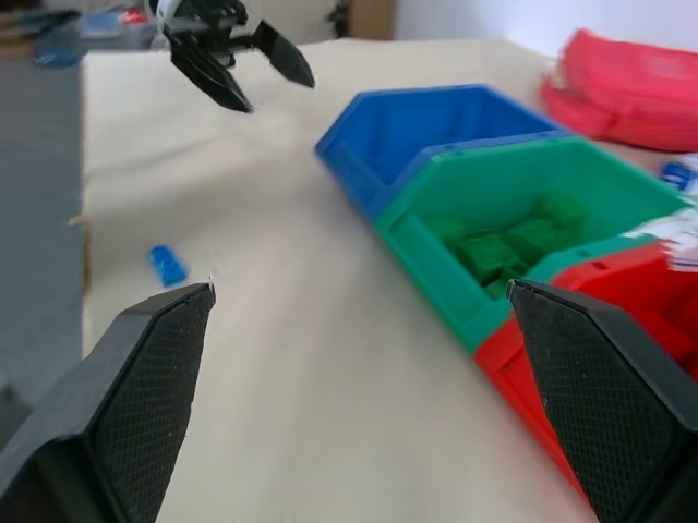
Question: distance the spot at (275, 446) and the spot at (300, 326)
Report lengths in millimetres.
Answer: 76

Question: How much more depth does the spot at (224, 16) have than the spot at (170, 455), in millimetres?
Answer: 259

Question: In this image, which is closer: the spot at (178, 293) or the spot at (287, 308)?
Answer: spot at (178, 293)

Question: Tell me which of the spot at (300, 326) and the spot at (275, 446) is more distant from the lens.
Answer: spot at (300, 326)

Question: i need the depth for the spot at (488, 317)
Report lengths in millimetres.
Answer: 228

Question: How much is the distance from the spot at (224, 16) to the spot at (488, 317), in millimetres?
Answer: 298

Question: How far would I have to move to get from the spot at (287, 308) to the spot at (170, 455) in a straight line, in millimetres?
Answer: 200

